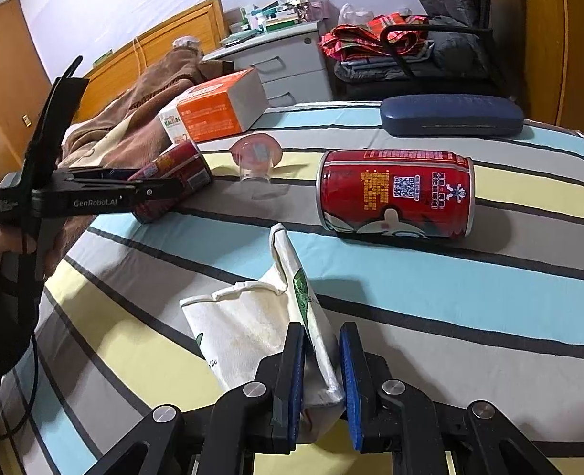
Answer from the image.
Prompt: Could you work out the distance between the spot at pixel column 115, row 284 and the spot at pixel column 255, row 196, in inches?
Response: Approximately 6 inches

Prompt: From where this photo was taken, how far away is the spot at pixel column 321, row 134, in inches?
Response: Approximately 12 inches

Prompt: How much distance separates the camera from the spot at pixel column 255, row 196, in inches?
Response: Approximately 10 inches

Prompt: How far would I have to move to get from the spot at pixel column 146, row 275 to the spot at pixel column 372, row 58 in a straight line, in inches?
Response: Approximately 27 inches

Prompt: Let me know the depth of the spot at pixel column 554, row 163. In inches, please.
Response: Approximately 7 inches

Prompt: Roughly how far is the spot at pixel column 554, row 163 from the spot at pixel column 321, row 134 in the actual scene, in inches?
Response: Approximately 9 inches

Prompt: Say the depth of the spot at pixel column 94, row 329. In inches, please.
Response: Approximately 8 inches

